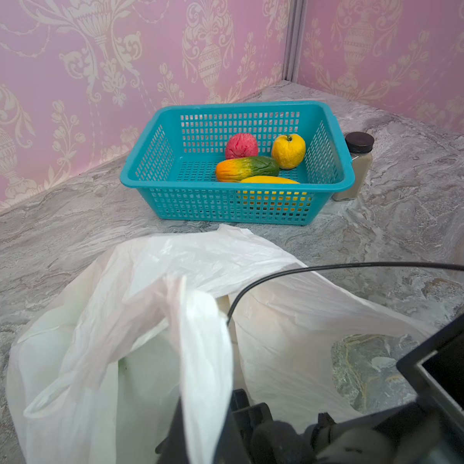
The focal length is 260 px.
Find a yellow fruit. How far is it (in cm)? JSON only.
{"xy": [287, 152], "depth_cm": 51.1}
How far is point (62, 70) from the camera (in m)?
0.529
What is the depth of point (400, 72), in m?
0.669
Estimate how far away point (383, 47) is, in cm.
67.3
